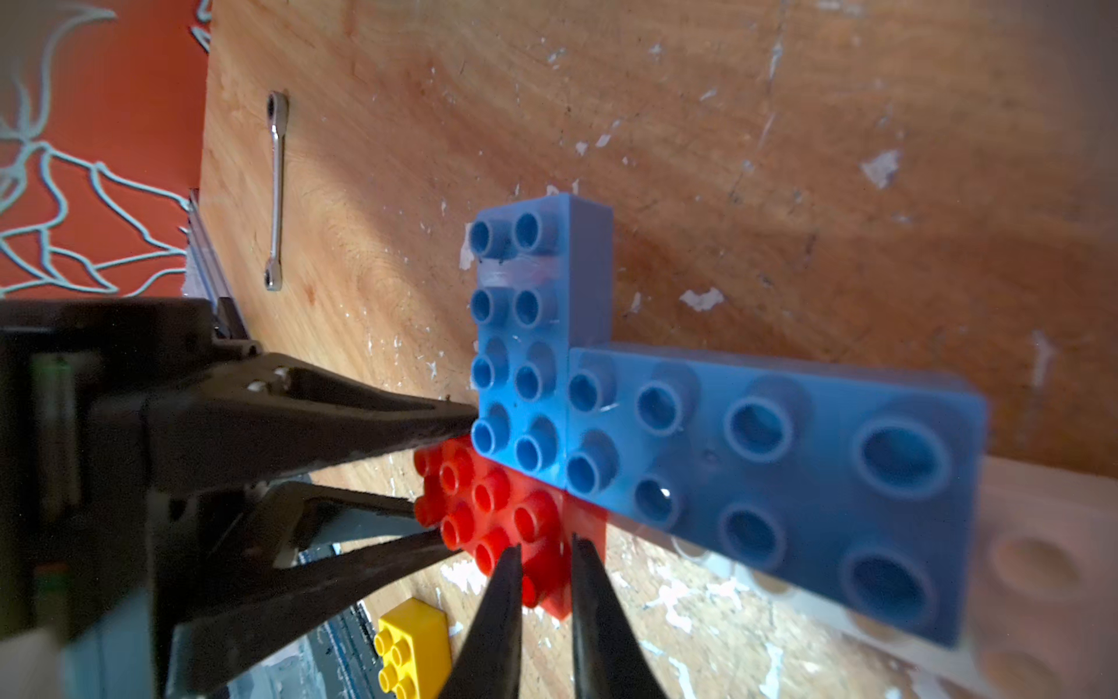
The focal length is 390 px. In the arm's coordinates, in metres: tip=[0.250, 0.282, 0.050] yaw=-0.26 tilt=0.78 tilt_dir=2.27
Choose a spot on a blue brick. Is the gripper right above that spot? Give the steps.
Blue brick: pixel (541, 243)
Going straight down, the gripper lands at: (554, 563)
Offset right in the image ~ 0.001 m
Offset up in the image ~ 0.072 m
Image right, in the arm's axes = (cos(yaw), sin(yaw)) = (cos(-0.26), sin(-0.26)) = (0.966, -0.257)
Image up, in the arm's axes = (-sin(yaw), cos(yaw)) = (0.257, 0.966)
Move = offset right * image right + offset up * image up = 0.001 * (0.966, -0.257) + 0.072 * (0.257, 0.966) = (0.019, 0.069) m
Goal = tip + move = (0.250, 0.282) + (0.019, 0.069) = (0.269, 0.351) m
Distance to move = sqrt(0.019**2 + 0.069**2) = 0.072 m
Lined up (within 0.02 m)? 0.072 >= 0.02, so no
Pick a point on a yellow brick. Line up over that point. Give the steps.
Yellow brick: pixel (409, 642)
Going straight down, the gripper lands at: (554, 563)
Offset right in the image ~ -0.105 m
Offset up in the image ~ -0.087 m
Image right, in the arm's axes = (cos(yaw), sin(yaw)) = (cos(-0.26), sin(-0.26)) = (0.966, -0.257)
Image up, in the arm's axes = (-sin(yaw), cos(yaw)) = (0.257, 0.966)
Move = offset right * image right + offset up * image up = -0.105 * (0.966, -0.257) + (-0.087) * (0.257, 0.966) = (-0.124, -0.057) m
Goal = tip + move = (0.250, 0.282) + (-0.124, -0.057) = (0.126, 0.225) m
Distance to move = sqrt((-0.124)**2 + (-0.057)**2) = 0.136 m
Lined up to begin with (within 0.02 m)? 0.136 >= 0.02, so no
